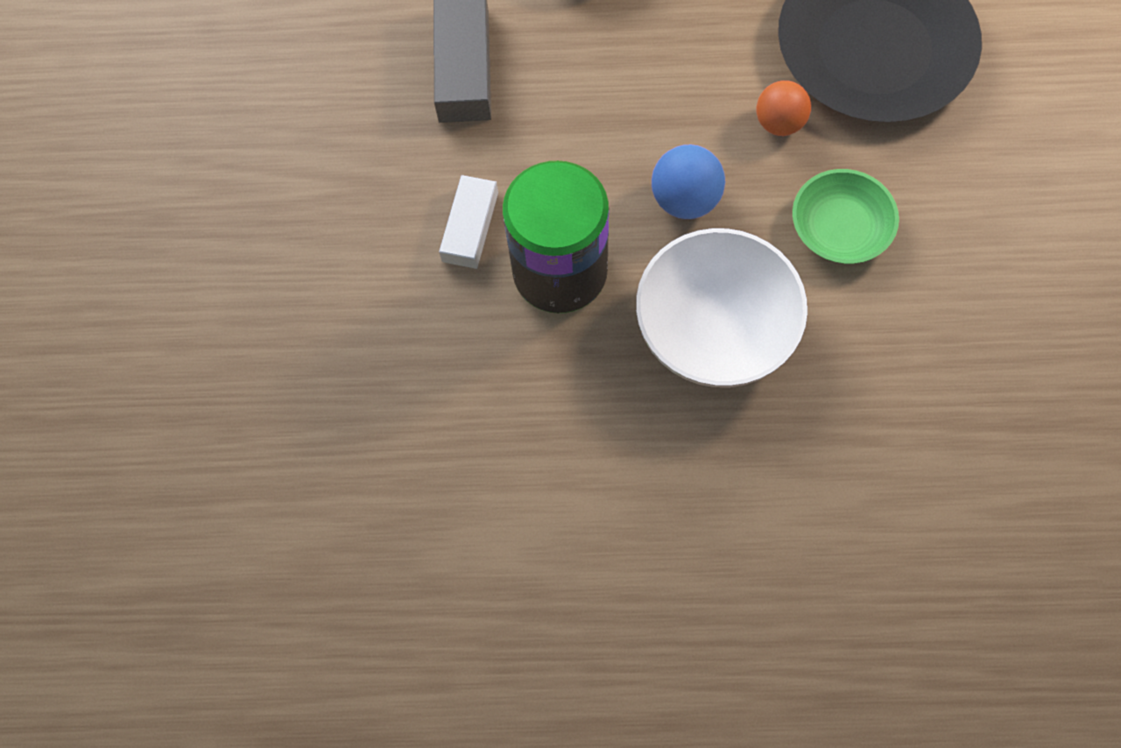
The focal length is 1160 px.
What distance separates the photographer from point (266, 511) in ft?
2.779

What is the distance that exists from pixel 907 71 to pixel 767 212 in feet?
0.575

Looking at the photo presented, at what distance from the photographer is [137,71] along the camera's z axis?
0.981 metres

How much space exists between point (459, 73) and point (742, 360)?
32.5 centimetres

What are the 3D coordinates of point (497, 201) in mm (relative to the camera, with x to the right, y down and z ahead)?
(-50, -138, 928)

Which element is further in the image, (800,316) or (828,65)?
(828,65)

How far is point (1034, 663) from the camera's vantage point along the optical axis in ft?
2.608

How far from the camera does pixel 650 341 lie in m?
0.839

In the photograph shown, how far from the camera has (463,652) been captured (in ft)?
2.653

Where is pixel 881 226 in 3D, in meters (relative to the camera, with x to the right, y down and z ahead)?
(0.250, -0.115, 0.902)

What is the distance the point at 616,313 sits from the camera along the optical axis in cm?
89.2

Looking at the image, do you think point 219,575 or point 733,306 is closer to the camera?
point 219,575

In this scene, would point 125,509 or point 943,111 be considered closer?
point 125,509

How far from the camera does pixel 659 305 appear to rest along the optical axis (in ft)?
2.888

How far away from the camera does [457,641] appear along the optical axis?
0.811 metres

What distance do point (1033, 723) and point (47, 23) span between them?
0.958m

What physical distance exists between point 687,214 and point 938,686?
384 mm
